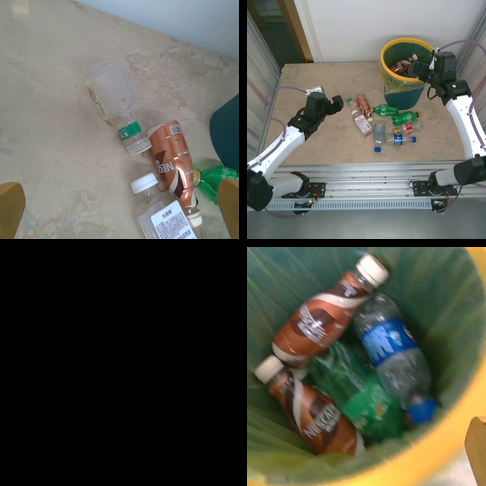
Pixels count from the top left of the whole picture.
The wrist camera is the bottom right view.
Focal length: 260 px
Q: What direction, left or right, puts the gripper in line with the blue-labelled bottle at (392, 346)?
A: Right.
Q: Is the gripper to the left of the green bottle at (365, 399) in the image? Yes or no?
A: Yes.
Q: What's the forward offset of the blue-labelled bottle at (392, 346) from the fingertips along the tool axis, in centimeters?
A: 18 cm.
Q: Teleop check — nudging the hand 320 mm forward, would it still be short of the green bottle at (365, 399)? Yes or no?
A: No.
